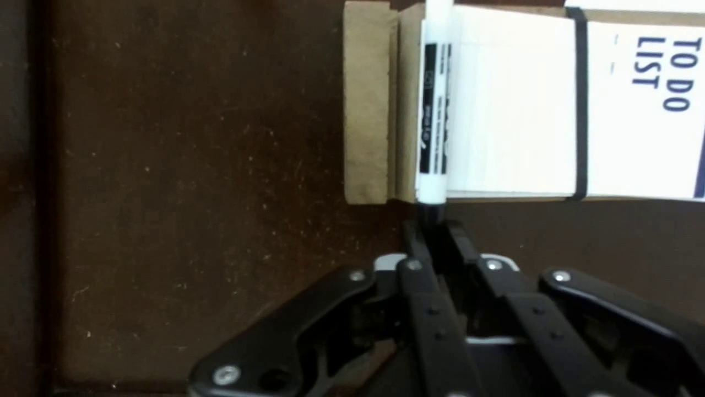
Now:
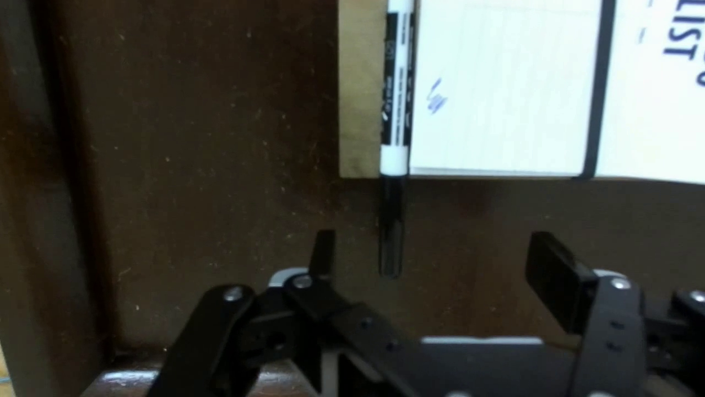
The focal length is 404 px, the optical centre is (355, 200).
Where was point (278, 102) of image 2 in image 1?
[268, 119]
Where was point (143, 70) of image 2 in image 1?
[135, 79]
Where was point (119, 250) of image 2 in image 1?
[78, 266]
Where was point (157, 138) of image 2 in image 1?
[140, 146]
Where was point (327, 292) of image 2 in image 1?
on the gripper
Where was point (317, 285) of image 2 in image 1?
on the gripper
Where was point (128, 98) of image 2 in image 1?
[114, 105]
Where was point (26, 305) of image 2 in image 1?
out of view
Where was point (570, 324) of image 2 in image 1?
on the gripper
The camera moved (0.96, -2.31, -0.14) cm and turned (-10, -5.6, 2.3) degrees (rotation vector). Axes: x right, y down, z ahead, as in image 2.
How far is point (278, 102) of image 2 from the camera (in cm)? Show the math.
Match in image 1: (268, 119)
Lens distortion: small
Corrected for the turn = (268, 119) rotated by (10, 5.6, -2.3) degrees = (301, 47)
Disparity in y = 47 − 102 = -55 px
Pixels from centre = 47 − 200 = -153 px
Depth = (focal length × move down − pixels from centre × move ahead) ÷ disparity = (404 × (-2.31) − (-153) × (-0.14)) ÷ (-55) = (-933.24 − 21.42) ÷ (-55) = -954.66 ÷ (-55) = 17.4 cm
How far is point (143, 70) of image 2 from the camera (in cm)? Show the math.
Match in image 1: (135, 79)
Lens distortion: small
Corrected for the turn = (135, 79) rotated by (10, 5.6, -2.3) degrees = (165, 14)
Disparity in y = 14 − 70 = -56 px
Pixels from centre = 14 − 200 = -186 px
Depth = (focal length × move down − pixels from centre × move ahead) ÷ disparity = (404 × (-2.31) − (-186) × (-0.14)) ÷ (-56) = (-933.24 − 26.04) ÷ (-56) = -959.28 ÷ (-56) = 17.1 cm
